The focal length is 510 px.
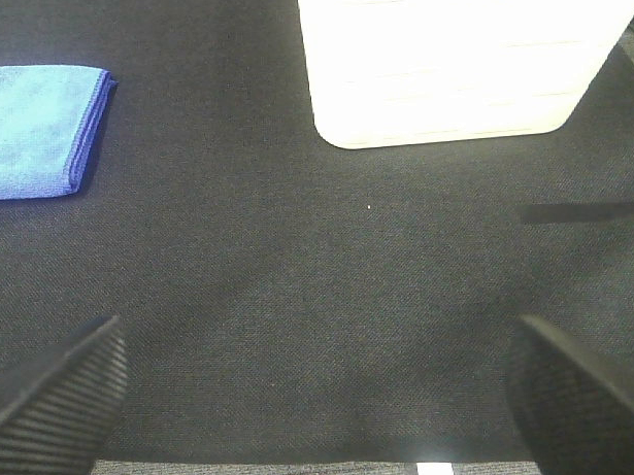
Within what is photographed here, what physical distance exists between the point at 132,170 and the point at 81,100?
0.271 feet

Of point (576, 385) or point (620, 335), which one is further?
point (620, 335)

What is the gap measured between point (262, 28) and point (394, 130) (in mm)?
224

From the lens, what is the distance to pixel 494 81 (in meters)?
0.37

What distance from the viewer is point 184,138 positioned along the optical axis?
0.45m

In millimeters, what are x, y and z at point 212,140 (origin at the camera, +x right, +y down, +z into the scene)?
(-91, -84, 447)

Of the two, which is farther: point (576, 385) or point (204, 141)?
point (204, 141)

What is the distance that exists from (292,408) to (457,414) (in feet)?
0.32

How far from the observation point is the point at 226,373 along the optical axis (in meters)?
0.33

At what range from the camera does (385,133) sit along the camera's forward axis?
41.4 centimetres

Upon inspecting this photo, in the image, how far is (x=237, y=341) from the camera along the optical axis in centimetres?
34.1

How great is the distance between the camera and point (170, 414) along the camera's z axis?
31.5 cm

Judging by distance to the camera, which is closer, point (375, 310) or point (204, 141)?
point (375, 310)

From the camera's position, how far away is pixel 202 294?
36.1 cm

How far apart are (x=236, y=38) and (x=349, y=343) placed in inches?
13.89

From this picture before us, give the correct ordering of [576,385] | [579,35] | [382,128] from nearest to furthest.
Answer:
[576,385], [579,35], [382,128]

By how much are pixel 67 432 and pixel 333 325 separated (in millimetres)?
265

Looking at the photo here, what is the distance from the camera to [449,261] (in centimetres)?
37.3

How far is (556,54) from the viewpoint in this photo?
35.0 centimetres

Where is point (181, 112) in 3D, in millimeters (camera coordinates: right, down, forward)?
(-123, -114, 468)

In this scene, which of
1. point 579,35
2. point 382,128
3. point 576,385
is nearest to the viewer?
point 576,385

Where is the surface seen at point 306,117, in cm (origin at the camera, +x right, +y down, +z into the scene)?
(-0.9, -10.8, 46.0)

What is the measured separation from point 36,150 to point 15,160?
1.6cm
